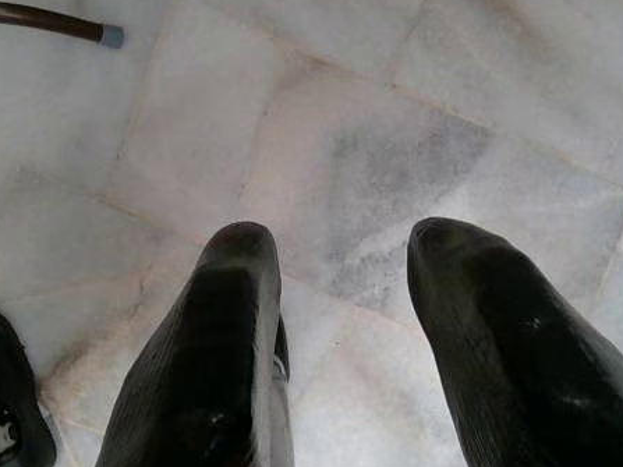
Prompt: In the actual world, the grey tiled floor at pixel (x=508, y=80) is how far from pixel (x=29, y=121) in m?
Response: From the grey tiled floor at pixel (x=508, y=80) to pixel (x=29, y=121) it is 0.572 m.

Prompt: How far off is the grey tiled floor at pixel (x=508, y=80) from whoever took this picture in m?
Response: The camera sees the grey tiled floor at pixel (x=508, y=80) at a depth of 0.667 m.

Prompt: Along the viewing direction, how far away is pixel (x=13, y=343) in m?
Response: Pixel (x=13, y=343) has a depth from the camera of 0.614 m.

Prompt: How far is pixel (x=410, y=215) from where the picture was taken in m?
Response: Seen from the camera, pixel (x=410, y=215) lies at a depth of 0.653 m.

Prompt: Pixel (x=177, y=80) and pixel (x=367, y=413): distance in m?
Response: distance from pixel (x=177, y=80) to pixel (x=367, y=413) is roughly 0.443 m

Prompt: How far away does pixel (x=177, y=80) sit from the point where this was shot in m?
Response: From where the picture was taken, pixel (x=177, y=80) is about 0.643 m away.

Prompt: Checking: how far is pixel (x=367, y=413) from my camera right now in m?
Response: The depth of pixel (x=367, y=413) is 0.644 m.

